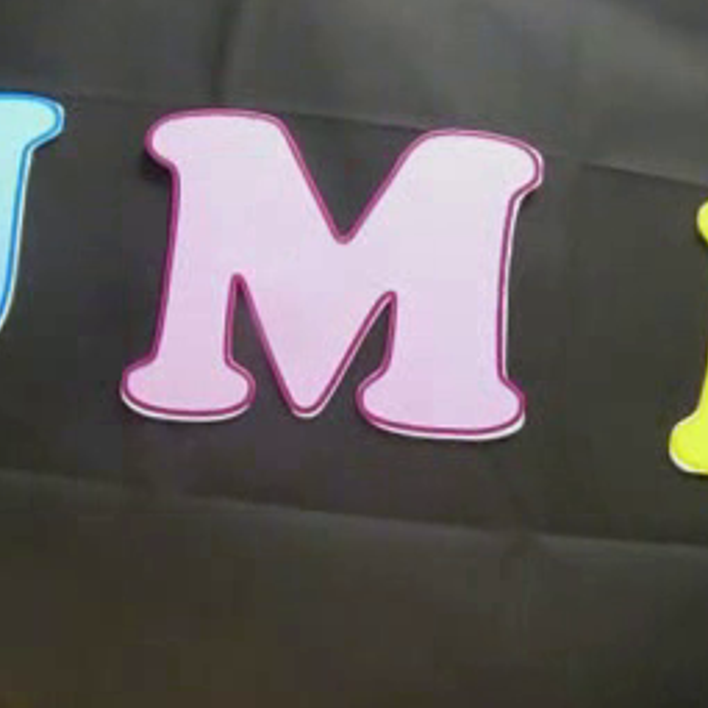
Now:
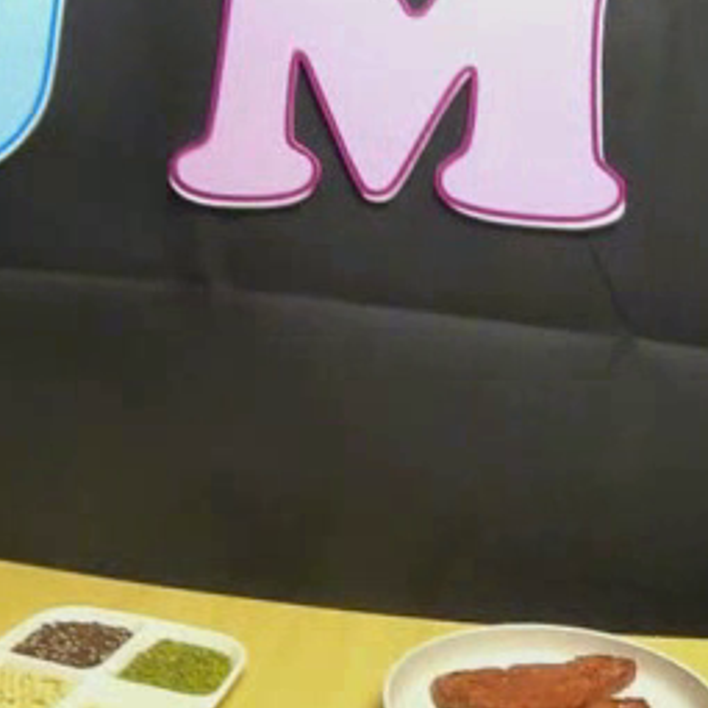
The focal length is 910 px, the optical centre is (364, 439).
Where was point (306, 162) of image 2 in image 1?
[243, 381]
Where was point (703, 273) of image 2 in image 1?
[594, 472]
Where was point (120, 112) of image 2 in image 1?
[75, 315]
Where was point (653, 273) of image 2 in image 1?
[549, 474]
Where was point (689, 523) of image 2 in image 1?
[580, 686]
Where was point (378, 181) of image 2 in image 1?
[306, 399]
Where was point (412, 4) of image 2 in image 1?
[340, 229]
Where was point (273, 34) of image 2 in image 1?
[215, 257]
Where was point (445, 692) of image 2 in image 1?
out of view
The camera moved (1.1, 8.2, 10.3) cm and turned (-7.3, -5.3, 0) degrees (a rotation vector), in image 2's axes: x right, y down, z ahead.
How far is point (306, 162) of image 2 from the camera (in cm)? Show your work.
In image 1: (243, 381)
Lens distortion: too large to triangulate
Depth by eye: about 65.4 cm
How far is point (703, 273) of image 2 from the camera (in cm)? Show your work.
In image 1: (594, 472)
Lens distortion: too large to triangulate
Depth by eye: about 65.4 cm
